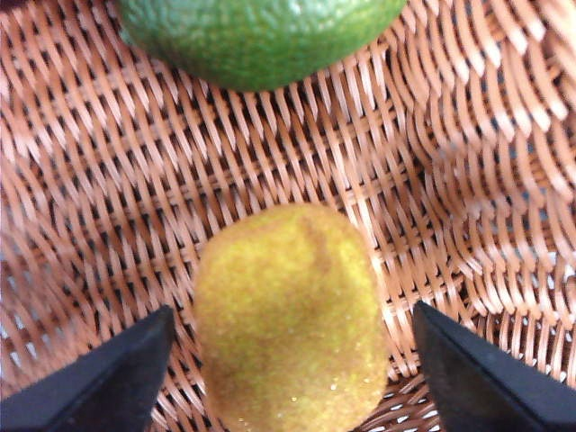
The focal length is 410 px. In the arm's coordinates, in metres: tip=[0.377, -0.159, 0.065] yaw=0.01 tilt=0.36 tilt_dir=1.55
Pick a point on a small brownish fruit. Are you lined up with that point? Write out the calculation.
Small brownish fruit: pixel (292, 319)
Going straight down, the gripper lands at: (297, 314)
Error right in the picture: about -0.002 m
Error up in the picture: about 0.005 m
Picture right, in the arm's axes = (cos(yaw), sin(yaw)) = (cos(0.01), sin(0.01)) = (1.000, 0.010)
Picture up, in the arm's axes = (-sin(yaw), cos(yaw)) = (-0.010, 1.000)
Move = error right * picture right + error up * picture up = -0.002 * (1.000, 0.010) + 0.005 * (-0.010, 1.000) = (-0.002, 0.005) m
Goal = tip + move = (0.377, -0.159) + (-0.002, 0.005) = (0.375, -0.154) m
Distance to move = sqrt((-0.002)^2 + 0.005^2) = 0.005 m
Lined up (within 0.02 m)? 0.005 < 0.02, so yes
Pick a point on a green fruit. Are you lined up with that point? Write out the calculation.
Green fruit: pixel (256, 35)
Going straight down, the gripper lands at: (297, 314)
Error right in the picture: about -0.010 m
Error up in the picture: about 0.074 m
Picture right, in the arm's axes = (cos(yaw), sin(yaw)) = (cos(0.01), sin(0.01)) = (1.000, 0.010)
Picture up, in the arm's axes = (-sin(yaw), cos(yaw)) = (-0.010, 1.000)
Move = error right * picture right + error up * picture up = -0.010 * (1.000, 0.010) + 0.074 * (-0.010, 1.000) = (-0.011, 0.074) m
Goal = tip + move = (0.377, -0.159) + (-0.011, 0.074) = (0.366, -0.085) m
Distance to move = sqrt((-0.011)^2 + 0.074^2) = 0.075 m
Lined up (within 0.02 m)? 0.075 >= 0.02, so no
